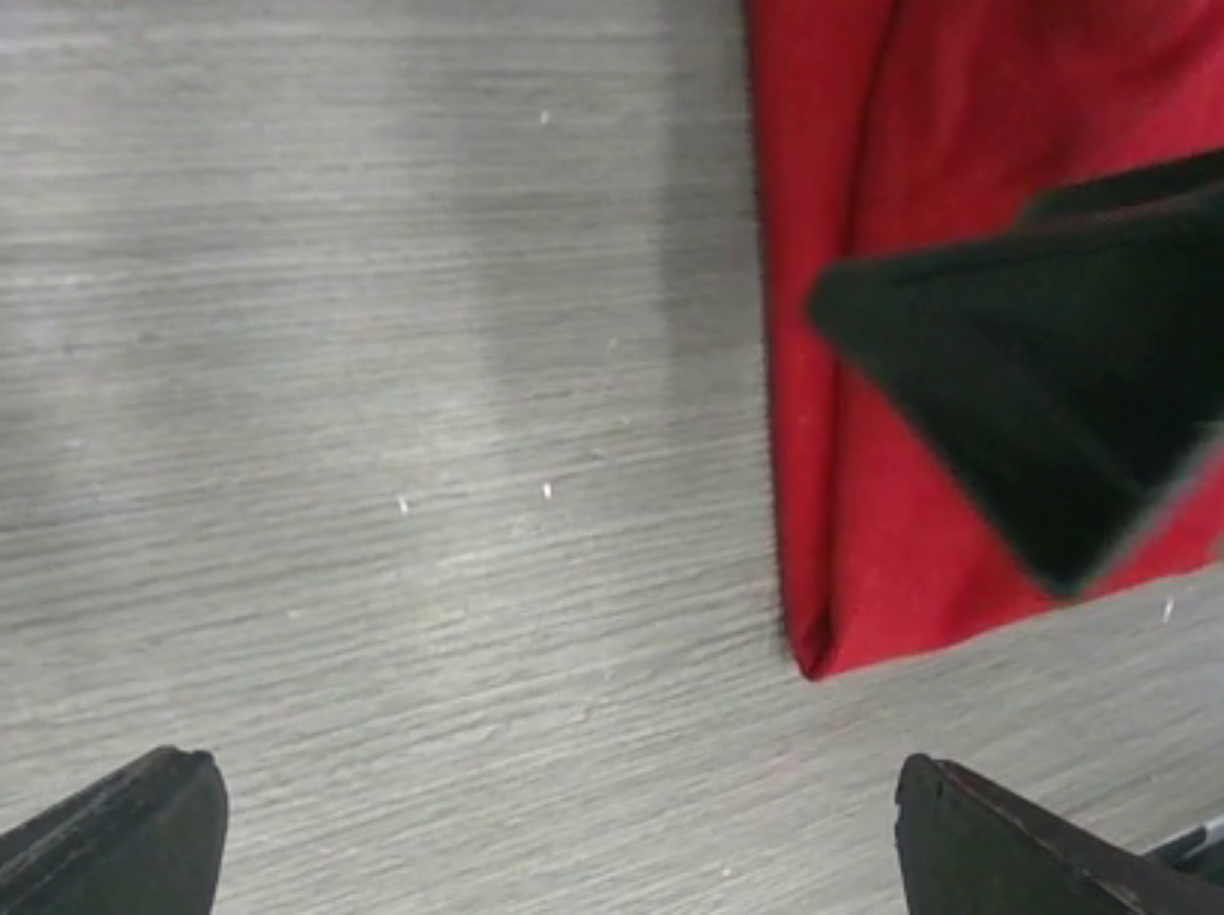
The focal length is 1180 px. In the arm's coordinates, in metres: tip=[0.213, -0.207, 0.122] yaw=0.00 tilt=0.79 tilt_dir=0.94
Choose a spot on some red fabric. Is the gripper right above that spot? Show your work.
Red fabric: at (956, 58)
Going straight down, the gripper lands at: (283, 599)
Offset right in the picture ≈ 0.160 m
Offset up in the picture ≈ 0.114 m
Picture right, in the arm's axes = (cos(yaw), sin(yaw)) = (cos(0.00), sin(0.00)) = (1.000, 0.000)
Picture up, in the arm's axes = (-sin(yaw), cos(yaw)) = (0.000, 1.000)
Move = offset right × picture right + offset up × picture up = 0.160 × (1.000, 0.000) + 0.114 × (0.000, 1.000) = (0.160, 0.114) m
New position = tip + move = (0.213, -0.207) + (0.160, 0.114) = (0.373, -0.093) m
Distance to move = √(0.160² + 0.114²) = 0.196 m
Lined up (within 0.02 m)? 0.196 ≥ 0.02, so no
